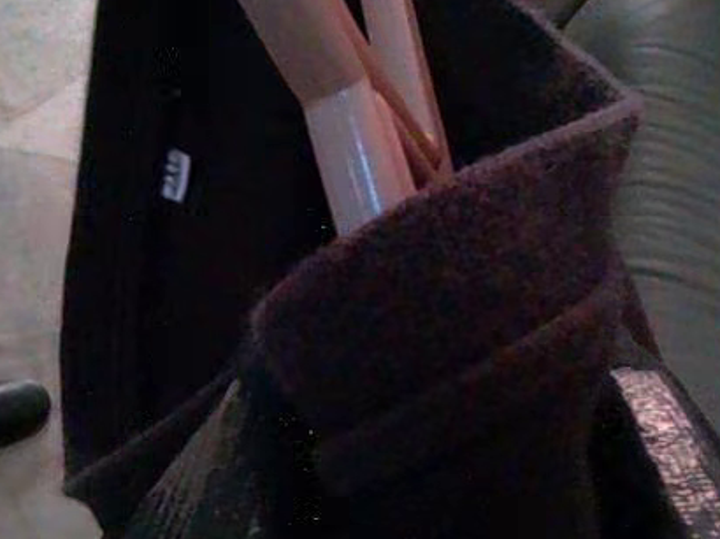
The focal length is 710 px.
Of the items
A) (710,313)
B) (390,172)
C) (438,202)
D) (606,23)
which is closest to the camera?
(438,202)

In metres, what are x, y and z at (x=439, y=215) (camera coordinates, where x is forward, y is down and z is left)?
(0.057, -0.004, -0.006)

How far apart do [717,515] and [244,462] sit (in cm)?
4.2

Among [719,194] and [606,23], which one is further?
[606,23]

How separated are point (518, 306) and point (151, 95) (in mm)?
108

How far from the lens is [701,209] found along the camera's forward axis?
56.9cm

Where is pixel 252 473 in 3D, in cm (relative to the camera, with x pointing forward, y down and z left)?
(6.5, 1.9, 1.0)

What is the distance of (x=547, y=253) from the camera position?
0.198ft

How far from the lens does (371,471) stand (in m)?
0.063

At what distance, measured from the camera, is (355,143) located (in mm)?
81

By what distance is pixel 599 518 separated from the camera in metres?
0.064

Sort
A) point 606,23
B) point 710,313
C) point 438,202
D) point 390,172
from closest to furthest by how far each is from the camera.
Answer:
point 438,202
point 390,172
point 710,313
point 606,23

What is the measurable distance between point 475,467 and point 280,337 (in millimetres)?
21

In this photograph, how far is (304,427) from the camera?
6.5cm

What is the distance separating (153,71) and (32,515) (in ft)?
2.266

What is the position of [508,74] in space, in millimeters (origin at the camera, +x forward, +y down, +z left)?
(95, -26, -20)

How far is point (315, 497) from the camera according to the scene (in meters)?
0.066

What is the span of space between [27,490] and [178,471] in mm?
741

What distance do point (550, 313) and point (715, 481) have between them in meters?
0.021

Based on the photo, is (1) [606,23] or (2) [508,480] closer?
(2) [508,480]

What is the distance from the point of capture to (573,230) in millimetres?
62

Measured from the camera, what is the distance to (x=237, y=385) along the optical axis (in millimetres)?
73

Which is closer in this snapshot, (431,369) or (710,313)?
(431,369)
